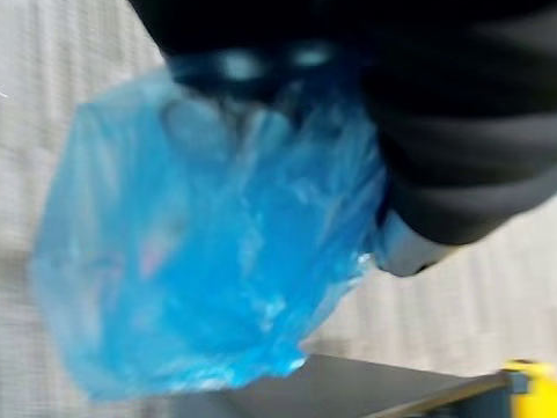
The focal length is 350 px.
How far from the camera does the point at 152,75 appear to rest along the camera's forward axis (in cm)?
9.1

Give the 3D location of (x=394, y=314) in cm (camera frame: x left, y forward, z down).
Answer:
(-25.1, 71.9, 22.7)

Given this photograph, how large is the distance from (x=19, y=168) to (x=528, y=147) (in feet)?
2.067

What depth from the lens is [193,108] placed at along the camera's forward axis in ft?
0.268

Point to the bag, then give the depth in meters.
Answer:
(206,256), 0.082 meters

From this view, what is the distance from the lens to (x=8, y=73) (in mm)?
565

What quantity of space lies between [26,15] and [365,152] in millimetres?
693

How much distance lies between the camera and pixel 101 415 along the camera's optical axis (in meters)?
0.502

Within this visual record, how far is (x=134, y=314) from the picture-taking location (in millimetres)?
84

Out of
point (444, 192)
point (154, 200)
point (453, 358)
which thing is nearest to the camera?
point (444, 192)

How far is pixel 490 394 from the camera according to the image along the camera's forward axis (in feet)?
1.013

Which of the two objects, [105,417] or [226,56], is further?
[105,417]

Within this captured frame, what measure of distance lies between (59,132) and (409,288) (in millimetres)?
698

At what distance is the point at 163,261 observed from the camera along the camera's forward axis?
0.274 ft

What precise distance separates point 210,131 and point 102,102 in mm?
30

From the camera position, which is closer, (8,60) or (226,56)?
(226,56)

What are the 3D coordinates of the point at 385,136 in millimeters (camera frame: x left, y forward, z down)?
(-21, 68, -14)

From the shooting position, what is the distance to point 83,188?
9.1cm
